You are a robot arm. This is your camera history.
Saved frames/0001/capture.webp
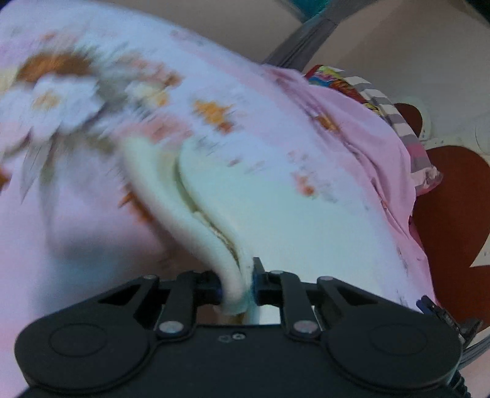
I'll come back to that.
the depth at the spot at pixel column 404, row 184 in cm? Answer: ~63.6 cm
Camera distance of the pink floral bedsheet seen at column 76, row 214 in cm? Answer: ~13.3 cm
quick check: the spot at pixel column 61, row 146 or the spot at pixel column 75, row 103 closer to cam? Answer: the spot at pixel column 61, row 146
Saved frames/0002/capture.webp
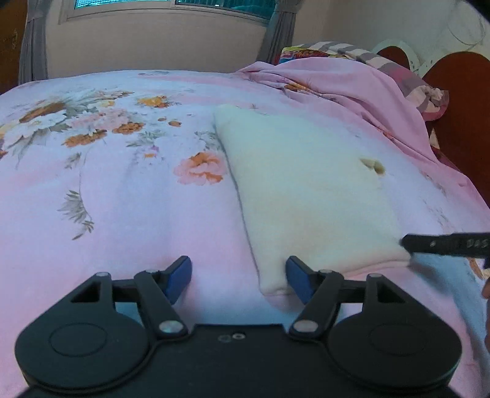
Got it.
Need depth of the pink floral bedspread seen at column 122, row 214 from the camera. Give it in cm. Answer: ~15.7 cm
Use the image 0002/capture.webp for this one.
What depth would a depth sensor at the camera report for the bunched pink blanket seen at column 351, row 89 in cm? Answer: ~54.5 cm
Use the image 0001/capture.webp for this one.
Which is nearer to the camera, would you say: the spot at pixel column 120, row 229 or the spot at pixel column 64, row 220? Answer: the spot at pixel column 64, row 220
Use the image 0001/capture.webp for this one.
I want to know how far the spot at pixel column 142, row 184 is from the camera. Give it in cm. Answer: ~16.2 cm
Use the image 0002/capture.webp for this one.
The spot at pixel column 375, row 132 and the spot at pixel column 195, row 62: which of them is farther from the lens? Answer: the spot at pixel column 195, row 62
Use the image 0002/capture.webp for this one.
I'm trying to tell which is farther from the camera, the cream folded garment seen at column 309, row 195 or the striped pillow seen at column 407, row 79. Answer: the striped pillow
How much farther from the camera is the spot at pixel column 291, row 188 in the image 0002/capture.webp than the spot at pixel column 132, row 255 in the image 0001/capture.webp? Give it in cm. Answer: 4.3 cm
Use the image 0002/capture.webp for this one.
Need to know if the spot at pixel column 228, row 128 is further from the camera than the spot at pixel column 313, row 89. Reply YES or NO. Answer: NO
